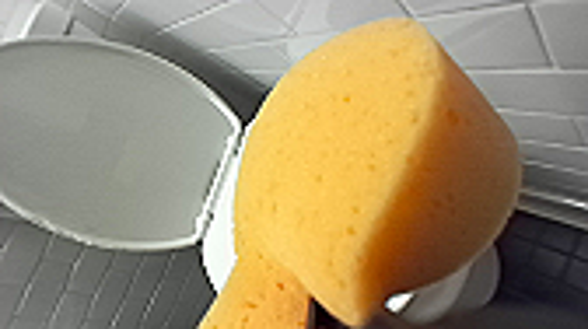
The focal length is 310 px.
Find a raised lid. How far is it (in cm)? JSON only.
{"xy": [96, 141], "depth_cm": 56.8}
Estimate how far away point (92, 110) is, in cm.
55.8
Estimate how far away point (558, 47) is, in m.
0.215
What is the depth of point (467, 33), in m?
0.243
